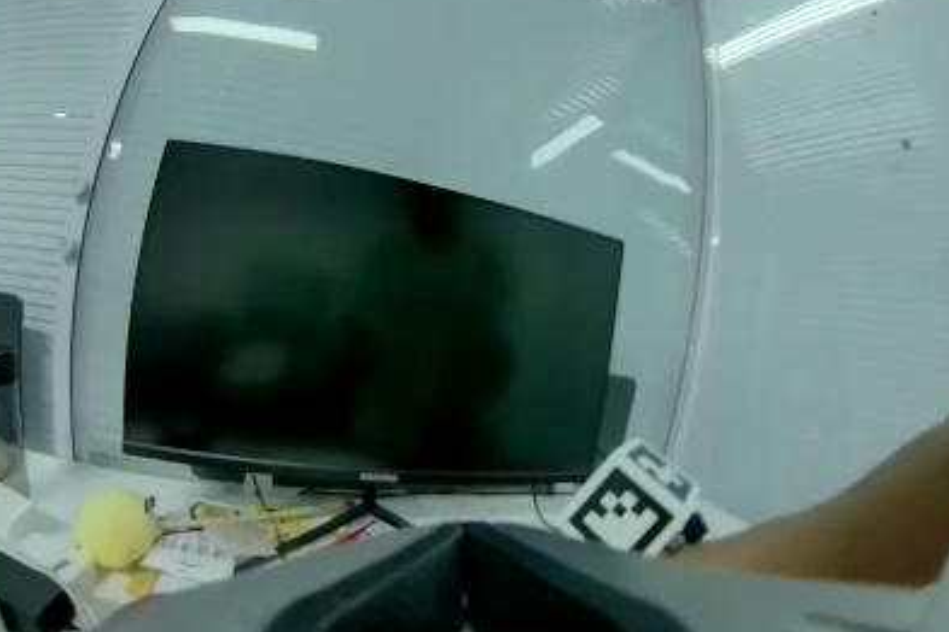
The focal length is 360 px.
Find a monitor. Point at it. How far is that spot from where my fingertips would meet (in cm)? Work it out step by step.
Where the fingertips would meet: pixel (472, 514), depth ≈ 11.0 cm
Monitor: pixel (375, 312), depth ≈ 42.3 cm
Forward = object depth - fingertip depth = 42.3 - 11.0 = 31.3 cm
Right of the fingertips ≈ -9.3 cm
Down from the fingertips ≈ -9.5 cm
Distance = √(forward² + right² + down²) = √(31.3² + (-9.3)² + (-9.5)²) = 34.0 cm
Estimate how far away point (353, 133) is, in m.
0.551
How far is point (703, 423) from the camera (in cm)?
82.2
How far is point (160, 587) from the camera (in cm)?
28.1
